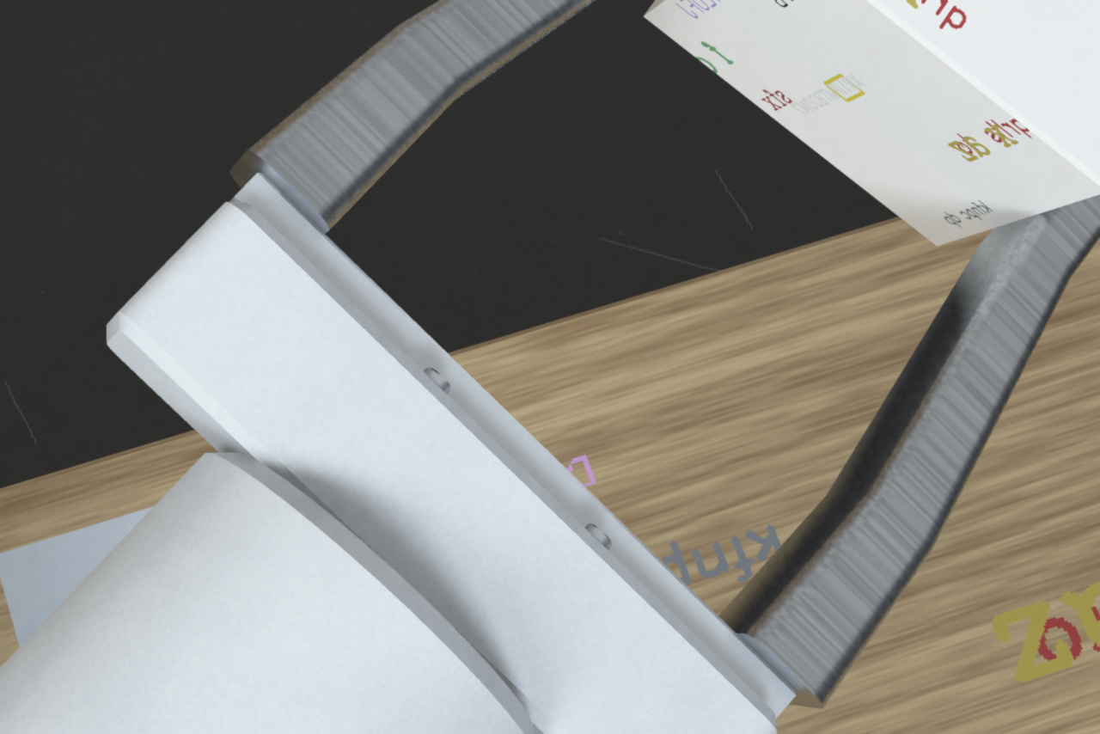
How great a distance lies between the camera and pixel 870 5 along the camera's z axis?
1.336 ft

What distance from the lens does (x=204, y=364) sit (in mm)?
399

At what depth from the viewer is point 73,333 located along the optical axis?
135.0 cm

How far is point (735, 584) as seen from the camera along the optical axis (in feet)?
2.145

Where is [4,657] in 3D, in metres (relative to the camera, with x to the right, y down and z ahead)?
(-0.128, 0.068, 0.644)

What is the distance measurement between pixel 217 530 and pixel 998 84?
133 mm

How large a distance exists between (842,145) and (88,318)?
93.0 cm

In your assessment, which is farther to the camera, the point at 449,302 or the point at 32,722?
the point at 449,302

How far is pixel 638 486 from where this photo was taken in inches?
26.15

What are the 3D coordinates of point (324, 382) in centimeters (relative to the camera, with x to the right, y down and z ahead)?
(-3.3, 0.2, 40.3)

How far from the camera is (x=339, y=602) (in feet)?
1.256

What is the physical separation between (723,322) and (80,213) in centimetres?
75.2

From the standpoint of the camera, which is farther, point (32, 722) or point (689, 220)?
point (689, 220)

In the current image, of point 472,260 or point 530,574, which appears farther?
point 472,260

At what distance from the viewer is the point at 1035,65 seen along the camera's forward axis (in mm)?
411

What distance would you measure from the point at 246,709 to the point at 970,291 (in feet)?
0.460

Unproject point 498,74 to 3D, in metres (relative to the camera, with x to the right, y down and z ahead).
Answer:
(-0.026, -0.151, 1.416)

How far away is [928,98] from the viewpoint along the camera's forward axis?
425mm

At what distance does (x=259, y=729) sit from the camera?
1.241ft

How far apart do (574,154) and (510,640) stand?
100.1cm

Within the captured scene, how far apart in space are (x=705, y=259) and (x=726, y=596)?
28.69 inches
